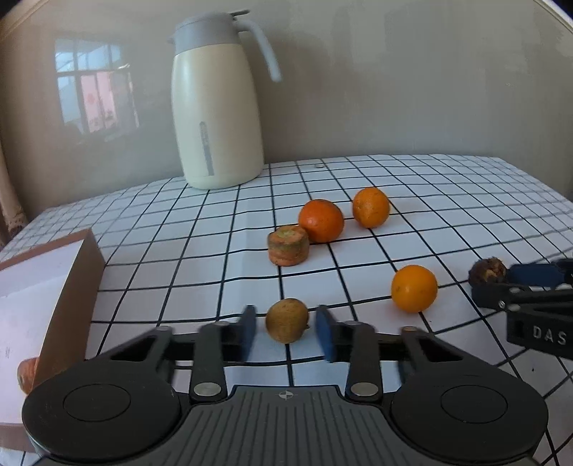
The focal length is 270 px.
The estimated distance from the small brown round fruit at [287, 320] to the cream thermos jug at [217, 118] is 29.6 cm.
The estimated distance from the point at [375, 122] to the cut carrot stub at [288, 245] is 38.4 cm.
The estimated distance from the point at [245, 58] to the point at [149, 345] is 39.0 cm.
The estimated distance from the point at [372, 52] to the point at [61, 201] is 75.7 cm.
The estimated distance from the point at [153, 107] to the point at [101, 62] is 17.1 cm.
